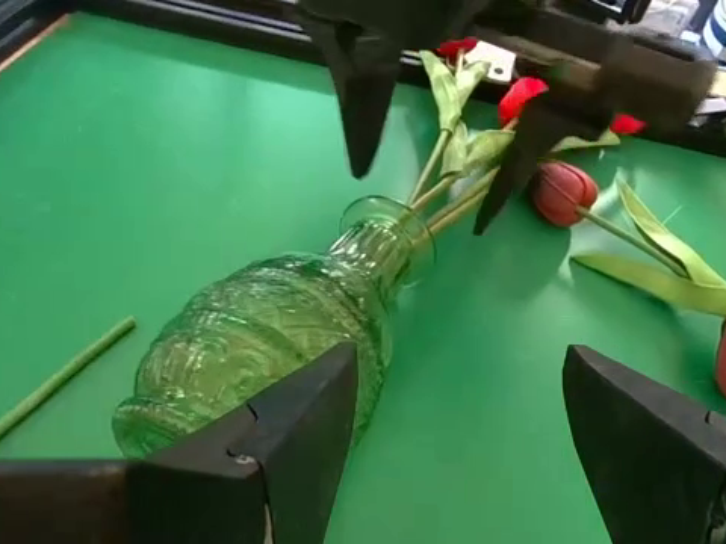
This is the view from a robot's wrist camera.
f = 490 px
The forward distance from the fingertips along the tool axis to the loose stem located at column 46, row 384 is 6.0 cm.
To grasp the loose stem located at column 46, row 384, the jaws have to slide left.
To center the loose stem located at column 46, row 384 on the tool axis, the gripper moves 15.1 cm to the left and 4.5 cm down.
